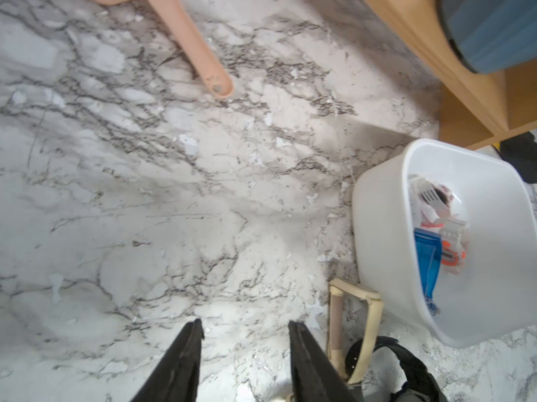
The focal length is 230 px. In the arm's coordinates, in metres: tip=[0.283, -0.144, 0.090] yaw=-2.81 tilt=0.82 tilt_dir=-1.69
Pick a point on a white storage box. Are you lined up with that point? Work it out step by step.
White storage box: pixel (490, 300)
Spot straight below the gripper: (198, 304)
Error right in the image: about 0.334 m
Error up in the image: about -0.013 m
Image right, in the arm's axes = (cos(yaw), sin(yaw)) = (cos(-2.81), sin(-2.81)) = (-0.946, -0.326)
Image up, in the arm's axes = (-sin(yaw), cos(yaw)) = (0.326, -0.946)
Move = error right * image right + error up * image up = 0.334 * (-0.946, -0.326) + (-0.013) * (0.326, -0.946) = (-0.320, -0.097) m
Goal = tip + move = (0.283, -0.144) + (-0.320, -0.097) = (-0.037, -0.241) m
Length of the move = sqrt((-0.320)^2 + (-0.097)^2) = 0.334 m
Lined up (within 0.02 m)? 0.334 >= 0.02, so no
